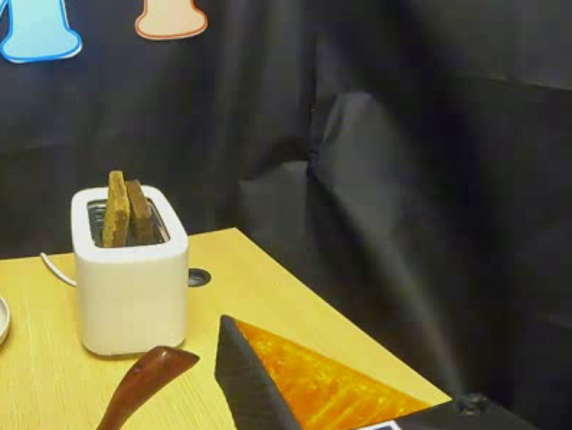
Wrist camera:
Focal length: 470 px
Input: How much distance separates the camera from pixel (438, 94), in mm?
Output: Somewhere near 848mm.
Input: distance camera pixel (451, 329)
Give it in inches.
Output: Approximately 36.7in.
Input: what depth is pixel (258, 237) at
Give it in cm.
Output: It's 111.3cm away.
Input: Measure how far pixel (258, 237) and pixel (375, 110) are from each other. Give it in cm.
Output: 42.7cm or so.
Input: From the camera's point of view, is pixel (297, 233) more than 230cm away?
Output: No.
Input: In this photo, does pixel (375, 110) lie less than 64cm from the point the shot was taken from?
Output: No.
